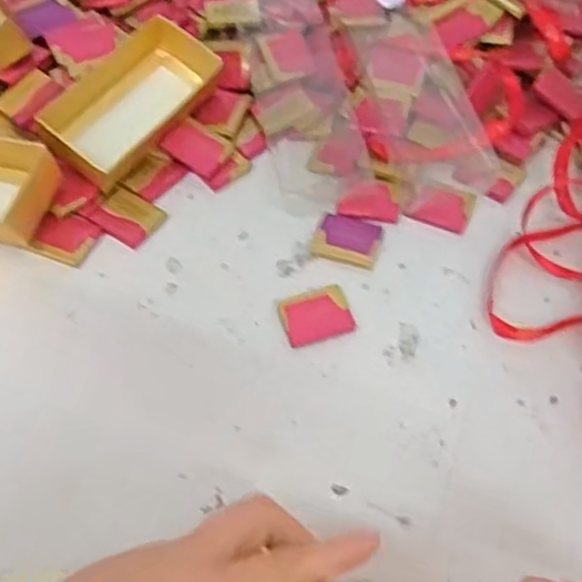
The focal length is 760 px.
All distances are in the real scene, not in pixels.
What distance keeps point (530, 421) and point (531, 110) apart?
0.748 feet

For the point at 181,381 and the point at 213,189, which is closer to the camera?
the point at 181,381

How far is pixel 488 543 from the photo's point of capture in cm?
36.7

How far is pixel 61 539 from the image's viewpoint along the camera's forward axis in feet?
1.234

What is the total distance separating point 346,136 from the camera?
513mm

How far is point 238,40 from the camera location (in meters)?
0.536

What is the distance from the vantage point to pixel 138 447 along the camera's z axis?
0.405 m

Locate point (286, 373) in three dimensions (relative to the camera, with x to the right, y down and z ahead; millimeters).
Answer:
(-2, 47, 428)

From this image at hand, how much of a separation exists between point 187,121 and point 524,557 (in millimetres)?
340

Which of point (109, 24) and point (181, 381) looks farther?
point (109, 24)

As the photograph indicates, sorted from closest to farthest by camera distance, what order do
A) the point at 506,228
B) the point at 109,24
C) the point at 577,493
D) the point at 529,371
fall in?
the point at 577,493, the point at 529,371, the point at 506,228, the point at 109,24

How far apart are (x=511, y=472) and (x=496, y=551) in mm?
45

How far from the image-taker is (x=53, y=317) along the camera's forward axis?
1.476 feet

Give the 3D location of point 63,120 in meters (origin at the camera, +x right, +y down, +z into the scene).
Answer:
(-0.148, -0.111, 0.504)

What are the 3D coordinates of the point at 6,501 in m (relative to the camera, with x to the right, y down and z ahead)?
(-0.146, 0.108, 0.390)

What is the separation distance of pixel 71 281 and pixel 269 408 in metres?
0.148

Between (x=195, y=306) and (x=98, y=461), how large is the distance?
10.7 cm

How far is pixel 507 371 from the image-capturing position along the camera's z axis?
0.425m

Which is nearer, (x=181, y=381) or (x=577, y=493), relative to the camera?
(x=577, y=493)

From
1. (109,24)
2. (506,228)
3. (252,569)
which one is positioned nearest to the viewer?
(252,569)

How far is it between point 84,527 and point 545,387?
258mm

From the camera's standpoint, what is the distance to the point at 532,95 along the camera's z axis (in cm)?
52.2

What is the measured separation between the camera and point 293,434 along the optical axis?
1.338 ft
